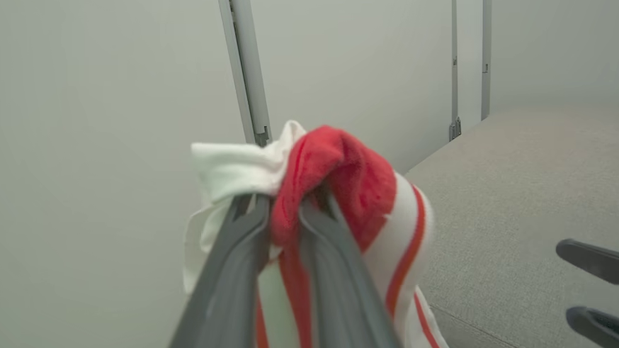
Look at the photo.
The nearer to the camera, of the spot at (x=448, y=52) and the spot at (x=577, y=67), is the spot at (x=577, y=67).
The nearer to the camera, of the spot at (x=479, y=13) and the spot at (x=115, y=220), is the spot at (x=115, y=220).
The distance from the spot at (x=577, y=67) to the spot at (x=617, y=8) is 195 mm.
